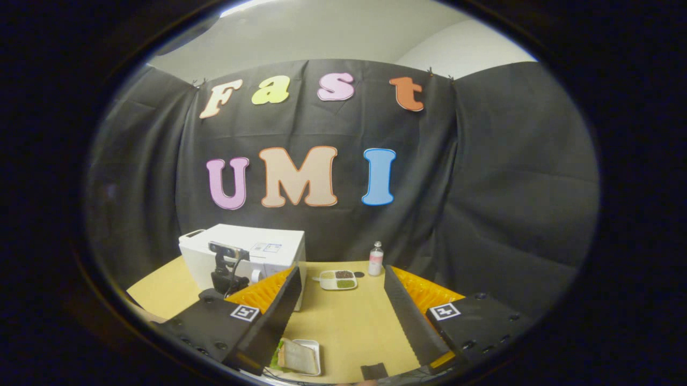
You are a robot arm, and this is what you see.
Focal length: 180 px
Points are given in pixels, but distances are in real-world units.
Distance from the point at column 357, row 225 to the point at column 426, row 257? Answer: 0.497 m
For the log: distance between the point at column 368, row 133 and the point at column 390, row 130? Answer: 0.116 m
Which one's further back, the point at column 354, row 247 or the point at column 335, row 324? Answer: the point at column 354, row 247
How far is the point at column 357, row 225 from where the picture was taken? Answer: 0.824 m
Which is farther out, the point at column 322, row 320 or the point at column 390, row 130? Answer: the point at column 390, row 130
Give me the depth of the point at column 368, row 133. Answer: 0.752 m
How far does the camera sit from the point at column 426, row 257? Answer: 0.881 m
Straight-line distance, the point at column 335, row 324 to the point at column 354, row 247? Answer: 0.483 m
